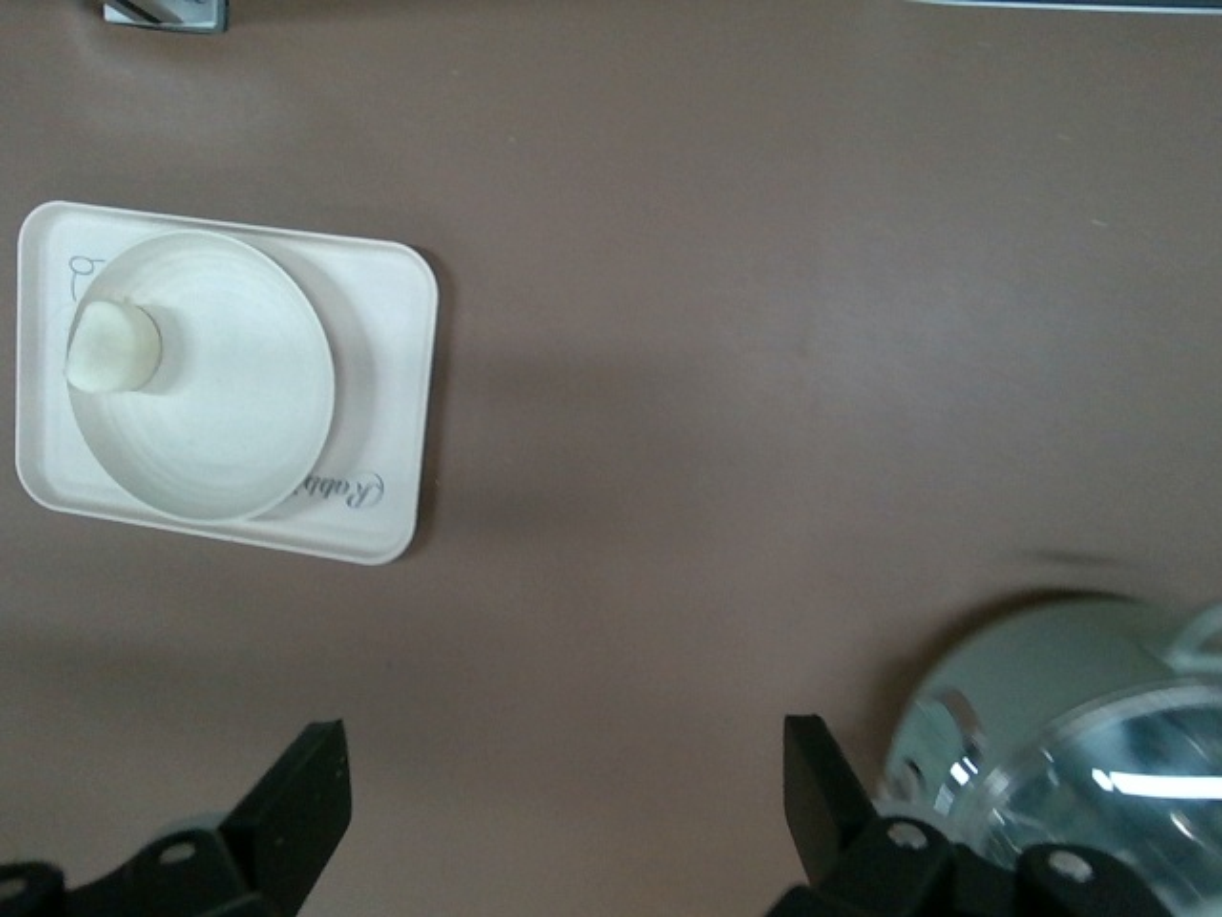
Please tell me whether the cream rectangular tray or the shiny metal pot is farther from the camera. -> The cream rectangular tray.
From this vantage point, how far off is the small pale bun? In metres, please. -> 0.487 m.
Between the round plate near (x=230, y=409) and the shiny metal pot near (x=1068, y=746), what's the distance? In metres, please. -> 0.550 m.
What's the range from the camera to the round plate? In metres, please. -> 0.520 m.
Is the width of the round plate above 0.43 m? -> No.
